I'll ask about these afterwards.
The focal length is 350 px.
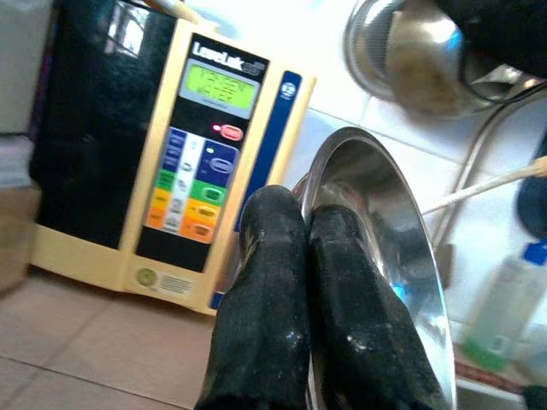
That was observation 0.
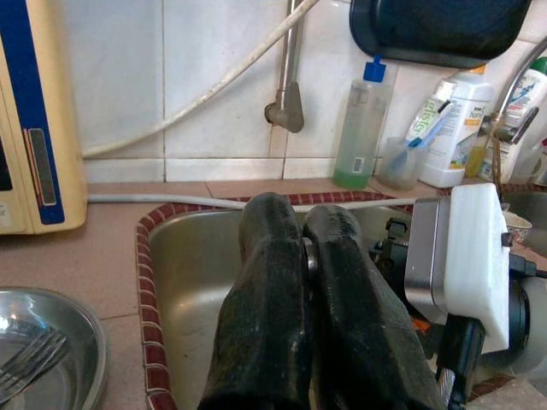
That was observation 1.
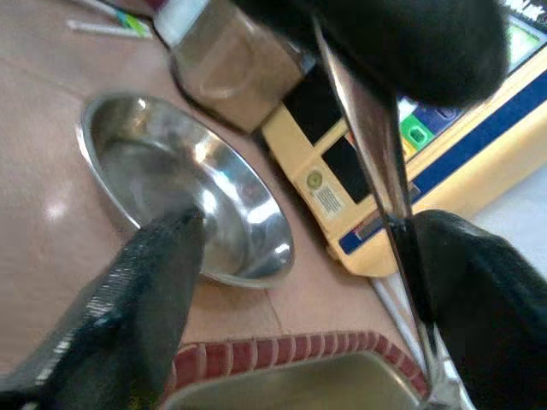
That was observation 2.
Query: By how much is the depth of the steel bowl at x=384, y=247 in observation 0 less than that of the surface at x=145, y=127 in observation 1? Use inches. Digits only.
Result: 9.1
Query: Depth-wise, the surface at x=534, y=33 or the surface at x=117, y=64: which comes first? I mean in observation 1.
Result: surface at x=117, y=64
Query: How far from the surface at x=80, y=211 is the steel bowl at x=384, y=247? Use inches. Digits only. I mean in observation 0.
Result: 10.9
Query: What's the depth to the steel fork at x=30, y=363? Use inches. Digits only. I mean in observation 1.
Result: 8.4
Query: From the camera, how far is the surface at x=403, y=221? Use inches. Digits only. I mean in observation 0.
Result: 9.1
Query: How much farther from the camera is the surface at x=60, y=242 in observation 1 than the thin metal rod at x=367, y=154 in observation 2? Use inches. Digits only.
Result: 10.5
